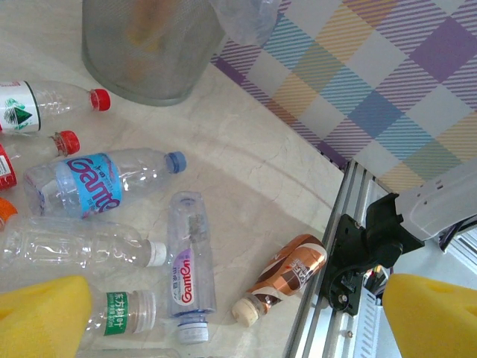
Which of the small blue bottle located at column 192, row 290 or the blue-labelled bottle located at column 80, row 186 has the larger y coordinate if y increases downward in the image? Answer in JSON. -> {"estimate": "the small blue bottle"}
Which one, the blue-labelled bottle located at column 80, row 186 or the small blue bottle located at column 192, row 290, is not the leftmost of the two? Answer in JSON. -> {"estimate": "the small blue bottle"}
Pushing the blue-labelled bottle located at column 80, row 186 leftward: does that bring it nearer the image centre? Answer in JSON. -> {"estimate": "no"}
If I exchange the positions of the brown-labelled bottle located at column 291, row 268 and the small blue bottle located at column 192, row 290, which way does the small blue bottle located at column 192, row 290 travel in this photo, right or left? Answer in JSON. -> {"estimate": "right"}
